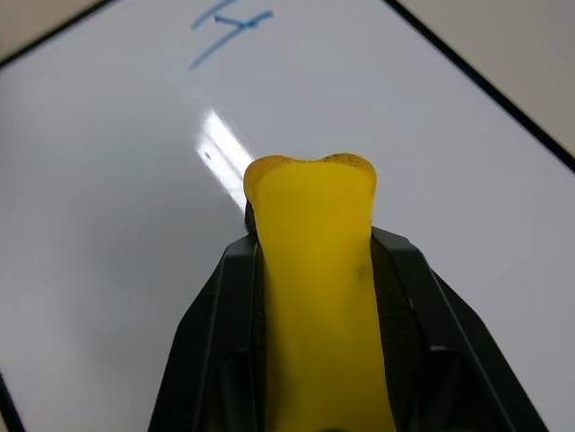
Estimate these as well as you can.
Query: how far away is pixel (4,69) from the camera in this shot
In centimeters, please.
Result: I'd say 15.7 centimeters.
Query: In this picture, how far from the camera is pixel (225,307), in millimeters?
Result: I'd say 68 millimeters.
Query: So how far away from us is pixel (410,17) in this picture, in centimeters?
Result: Approximately 16.4 centimeters.
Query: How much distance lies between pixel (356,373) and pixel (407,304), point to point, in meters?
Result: The distance is about 0.021 meters.
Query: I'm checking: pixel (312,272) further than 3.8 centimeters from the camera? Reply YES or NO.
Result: YES
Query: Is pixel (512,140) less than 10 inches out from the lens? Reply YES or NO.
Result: YES
